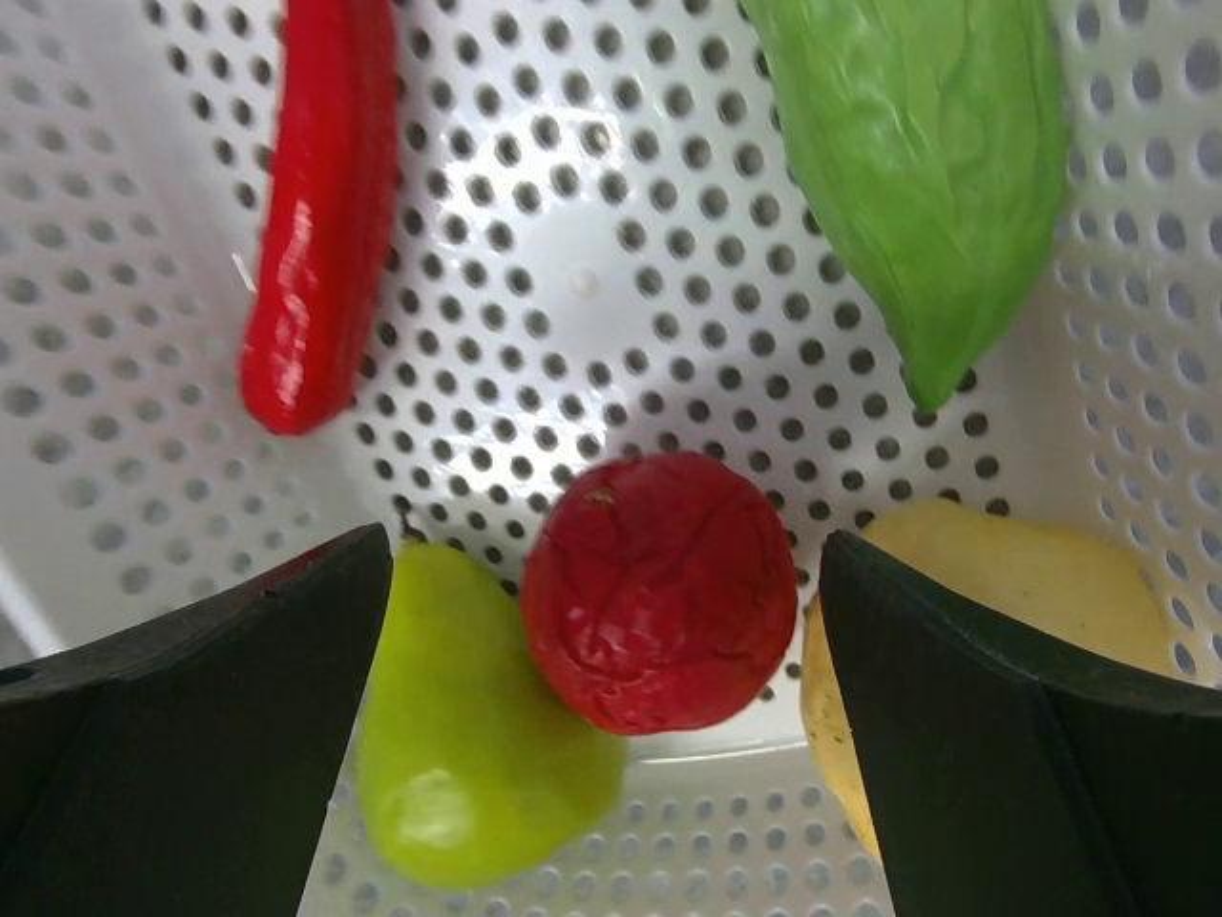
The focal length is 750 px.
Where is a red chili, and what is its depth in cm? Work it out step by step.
Location: (316, 213)
Endpoints: (263, 208), (392, 225)
Size in the image = sqrt((392 - 263)^2 + (225 - 208)^2) = 130 px
Physical size ≈ 2.9 cm
Distance from the camera = focal length * physical size / size in the image = 750 * 2.9 / 130 = 16.7 cm
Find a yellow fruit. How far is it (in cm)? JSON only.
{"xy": [1041, 574], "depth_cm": 14.5}
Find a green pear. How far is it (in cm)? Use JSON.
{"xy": [468, 734], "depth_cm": 17.5}
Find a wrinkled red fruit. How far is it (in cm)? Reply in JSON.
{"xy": [659, 593], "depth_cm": 15.0}
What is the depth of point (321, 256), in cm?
17.5
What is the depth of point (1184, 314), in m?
0.127
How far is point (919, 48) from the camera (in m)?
0.121
